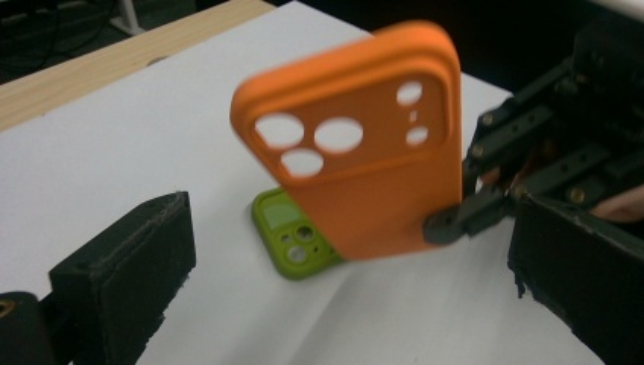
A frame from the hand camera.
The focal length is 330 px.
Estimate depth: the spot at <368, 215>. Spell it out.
sixteen centimetres
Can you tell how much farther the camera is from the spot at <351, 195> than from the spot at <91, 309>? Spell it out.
nine centimetres
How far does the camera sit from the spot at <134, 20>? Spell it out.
one hundred fifty-seven centimetres
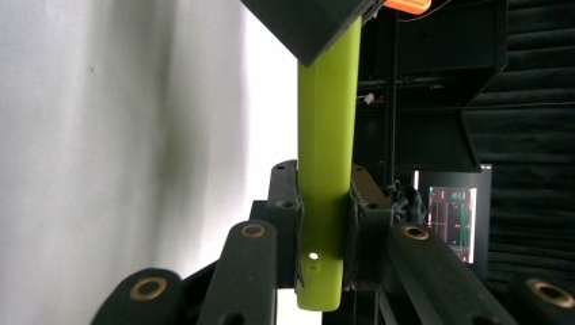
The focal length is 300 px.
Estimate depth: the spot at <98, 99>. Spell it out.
ten centimetres
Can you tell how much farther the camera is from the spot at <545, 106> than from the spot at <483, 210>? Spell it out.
forty-four centimetres
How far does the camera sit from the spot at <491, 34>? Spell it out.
one hundred twenty-three centimetres
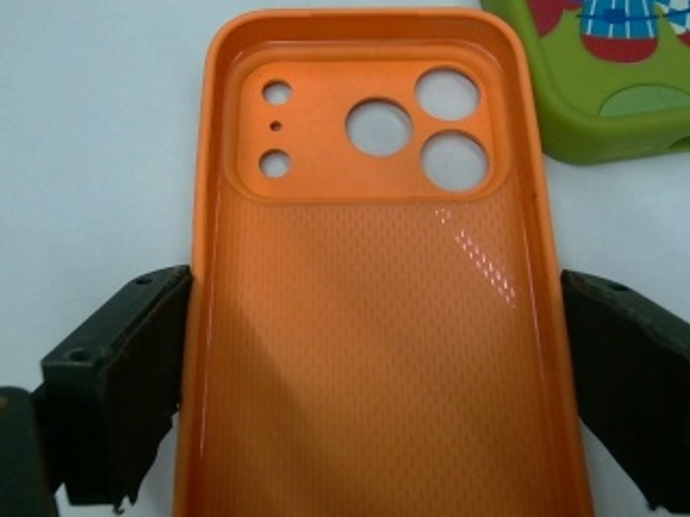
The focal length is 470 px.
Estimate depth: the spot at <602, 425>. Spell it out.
eight centimetres
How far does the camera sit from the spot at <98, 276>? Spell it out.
ten centimetres
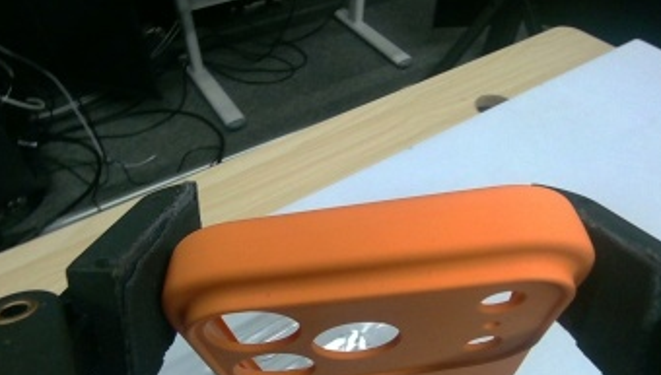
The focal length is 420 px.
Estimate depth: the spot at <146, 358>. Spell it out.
seven centimetres
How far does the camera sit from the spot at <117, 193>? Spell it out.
one hundred twenty-three centimetres
